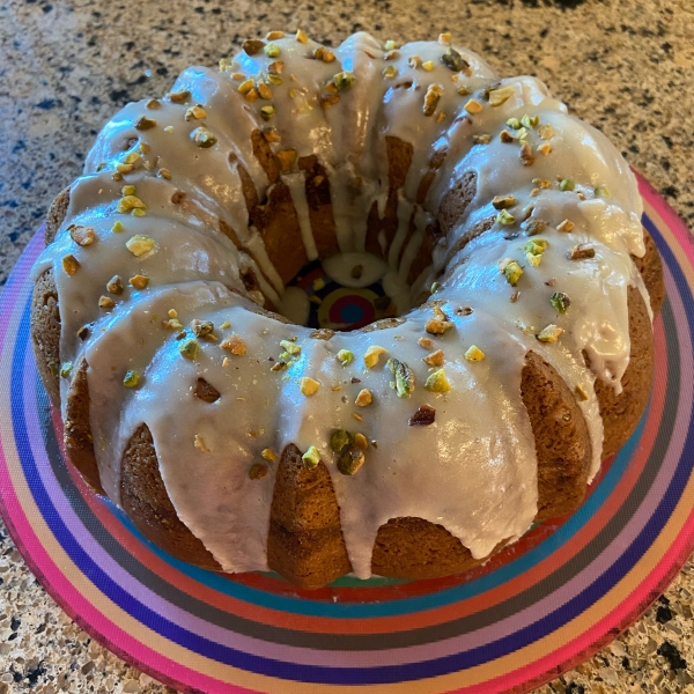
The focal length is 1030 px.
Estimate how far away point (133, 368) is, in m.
0.391
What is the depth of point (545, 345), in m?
0.388
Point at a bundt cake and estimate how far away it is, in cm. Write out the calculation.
Position in the image: (369, 396)
Edges: (36, 336), (661, 285)
Span in pixels = sqrt((661 - 36)**2 + (336 - 285)**2) = 627 px
Physical span ~ 24.5 cm
Distance from the camera = focal length * physical span / span in pixels = 1030 * 24.5 / 627 = 40.2 cm
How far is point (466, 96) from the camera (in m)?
0.457
